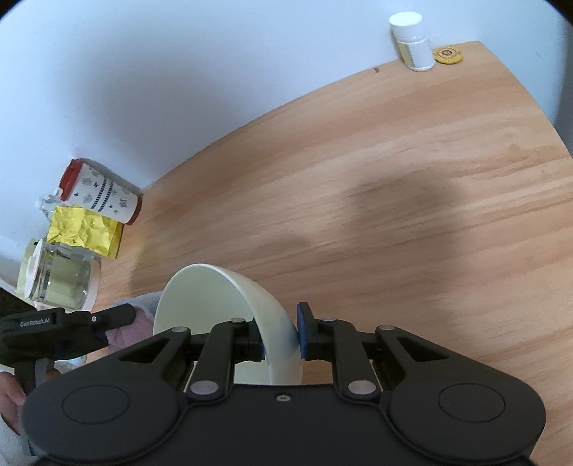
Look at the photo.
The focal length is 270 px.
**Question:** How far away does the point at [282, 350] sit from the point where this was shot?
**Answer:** That's 10 centimeters.

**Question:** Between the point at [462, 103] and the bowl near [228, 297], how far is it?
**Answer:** Around 28 centimeters.

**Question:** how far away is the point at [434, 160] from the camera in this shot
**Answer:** The point at [434, 160] sits about 20 centimeters away.

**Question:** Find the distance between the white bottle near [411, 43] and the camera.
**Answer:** Around 20 centimeters.

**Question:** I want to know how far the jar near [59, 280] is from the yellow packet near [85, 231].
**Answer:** Straight line: 16 centimeters.

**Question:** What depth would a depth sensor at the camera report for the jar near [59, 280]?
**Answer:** Maybe 47 centimeters.

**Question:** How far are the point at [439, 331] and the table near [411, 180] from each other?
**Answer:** Around 13 centimeters.

